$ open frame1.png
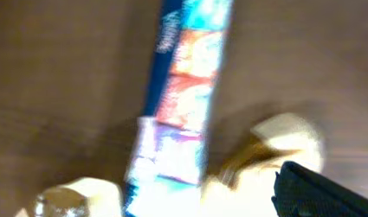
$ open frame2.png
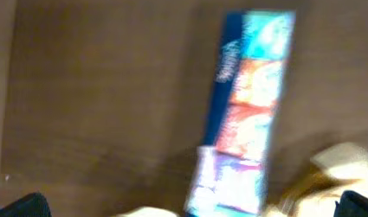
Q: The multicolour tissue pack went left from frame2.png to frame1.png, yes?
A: yes
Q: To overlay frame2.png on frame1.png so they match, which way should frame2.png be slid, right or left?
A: left
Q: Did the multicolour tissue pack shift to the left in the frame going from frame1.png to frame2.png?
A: no
